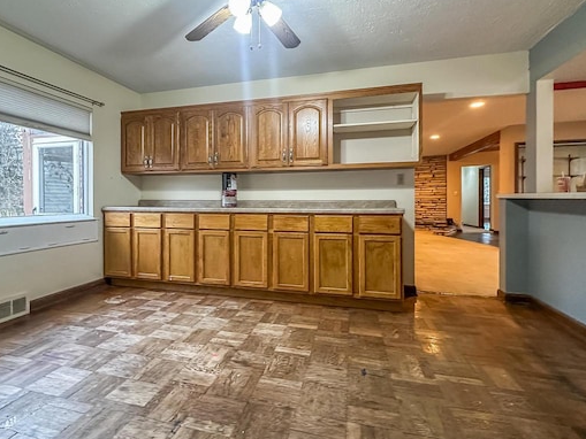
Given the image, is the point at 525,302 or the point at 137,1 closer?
the point at 137,1

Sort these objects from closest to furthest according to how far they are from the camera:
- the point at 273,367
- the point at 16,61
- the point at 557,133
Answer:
the point at 273,367 → the point at 16,61 → the point at 557,133

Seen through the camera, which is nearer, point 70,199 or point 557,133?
point 70,199

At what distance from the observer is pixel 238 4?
1.68 meters

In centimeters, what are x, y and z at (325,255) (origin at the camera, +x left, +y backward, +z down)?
(-29, -311, 34)

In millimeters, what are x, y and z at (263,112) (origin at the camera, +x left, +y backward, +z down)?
(342, -3355, -1194)

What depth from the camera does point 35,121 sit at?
262cm

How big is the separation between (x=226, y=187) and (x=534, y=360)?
307 cm

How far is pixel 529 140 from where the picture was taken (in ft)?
10.7

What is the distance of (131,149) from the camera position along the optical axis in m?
3.67

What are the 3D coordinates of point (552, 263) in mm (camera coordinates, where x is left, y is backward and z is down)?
(-2293, -3075, 379)

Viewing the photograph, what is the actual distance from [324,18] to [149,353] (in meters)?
2.75

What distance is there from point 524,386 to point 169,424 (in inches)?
74.1

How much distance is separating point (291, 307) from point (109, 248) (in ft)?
7.33

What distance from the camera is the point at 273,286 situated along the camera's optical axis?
3.22 metres

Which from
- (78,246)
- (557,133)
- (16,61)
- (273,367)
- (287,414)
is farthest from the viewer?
(557,133)

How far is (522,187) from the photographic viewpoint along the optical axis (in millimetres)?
6539

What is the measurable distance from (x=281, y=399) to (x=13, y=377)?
1557 millimetres

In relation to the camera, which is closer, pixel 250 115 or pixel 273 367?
pixel 273 367

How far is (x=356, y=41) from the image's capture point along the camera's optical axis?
2761 mm

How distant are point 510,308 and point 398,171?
5.41ft

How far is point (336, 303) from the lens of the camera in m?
3.19

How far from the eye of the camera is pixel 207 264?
3.34m
